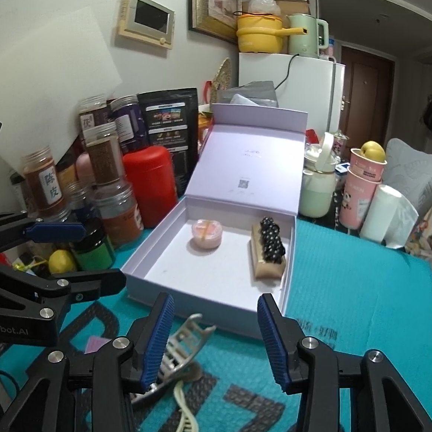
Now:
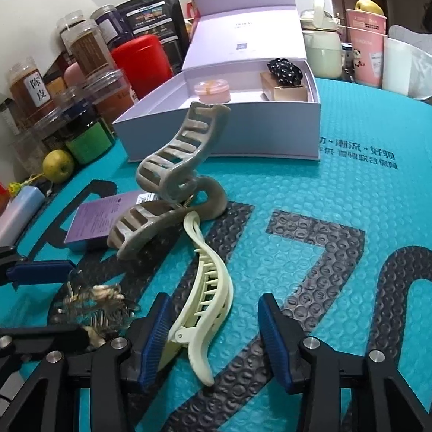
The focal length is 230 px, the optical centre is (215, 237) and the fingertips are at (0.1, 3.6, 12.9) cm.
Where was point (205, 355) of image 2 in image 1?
out of view
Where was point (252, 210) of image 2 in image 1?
[217, 382]
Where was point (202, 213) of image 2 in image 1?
[185, 379]
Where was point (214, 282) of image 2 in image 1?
[189, 430]
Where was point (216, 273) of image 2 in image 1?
[190, 426]
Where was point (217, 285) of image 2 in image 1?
out of view
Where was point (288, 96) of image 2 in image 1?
[267, 268]
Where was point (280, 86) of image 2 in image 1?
[263, 260]
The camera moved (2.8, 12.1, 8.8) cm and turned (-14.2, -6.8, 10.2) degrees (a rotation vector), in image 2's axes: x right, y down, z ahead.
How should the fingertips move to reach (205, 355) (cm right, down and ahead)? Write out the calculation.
Same point in image 1: out of view, so can't triangulate
Depth by eye: about 11.0 cm
Right of the camera: about -0.5 cm
Down from the camera: about 6.2 cm
Offset = (right, down, depth) - fingertips = (-0.5, 6.2, 11.0) - (0.1, 3.6, 12.9) = (-0.6, 2.6, -1.9) cm
Between the fingers? no
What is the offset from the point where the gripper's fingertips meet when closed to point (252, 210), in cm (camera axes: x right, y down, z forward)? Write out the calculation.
Same point in image 1: (217, 382)
Lens distortion: too large to triangulate
Depth by eye: about 17.0 cm
Right of the camera = (x - centre x) * depth / focal length = (252 - 215) * 17.0 / 230 = 2.7 cm
Down from the camera = (y - centre y) * depth / focal length = (210 - 237) * 17.0 / 230 = -2.0 cm
Offset = (right, down, depth) - fingertips = (2.7, -2.0, 17.0) - (0.1, 3.6, 12.9) = (2.6, -5.6, 4.1) cm
Between the fingers? no
